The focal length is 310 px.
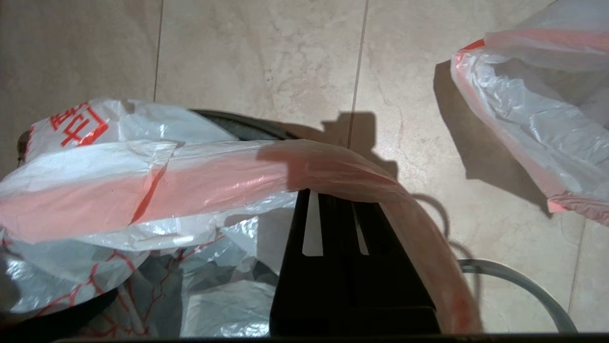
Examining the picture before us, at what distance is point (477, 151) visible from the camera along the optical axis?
38.7cm

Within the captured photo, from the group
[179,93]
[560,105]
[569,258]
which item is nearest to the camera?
[560,105]

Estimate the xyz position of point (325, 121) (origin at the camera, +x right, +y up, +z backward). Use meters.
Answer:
(0.025, 0.069, -0.423)

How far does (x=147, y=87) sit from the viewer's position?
1.563 ft

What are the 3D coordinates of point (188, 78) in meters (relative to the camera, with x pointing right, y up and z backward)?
(-0.179, 0.139, -0.462)

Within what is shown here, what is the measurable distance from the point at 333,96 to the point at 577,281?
1.256ft

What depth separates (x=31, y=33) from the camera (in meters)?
0.514

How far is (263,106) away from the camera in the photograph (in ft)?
1.444

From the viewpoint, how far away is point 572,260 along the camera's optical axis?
376 mm

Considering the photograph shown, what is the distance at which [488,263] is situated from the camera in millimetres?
393

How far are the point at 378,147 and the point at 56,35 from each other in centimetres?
55.4

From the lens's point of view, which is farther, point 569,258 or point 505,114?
point 569,258

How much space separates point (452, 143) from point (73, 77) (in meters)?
0.595

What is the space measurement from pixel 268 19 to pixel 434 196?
0.331 m

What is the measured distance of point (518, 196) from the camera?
0.383 meters

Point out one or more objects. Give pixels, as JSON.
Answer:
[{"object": "pink rim band", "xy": [213, 181]}]

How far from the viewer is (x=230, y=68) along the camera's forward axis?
1.466 feet

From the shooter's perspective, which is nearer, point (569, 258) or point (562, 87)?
point (562, 87)
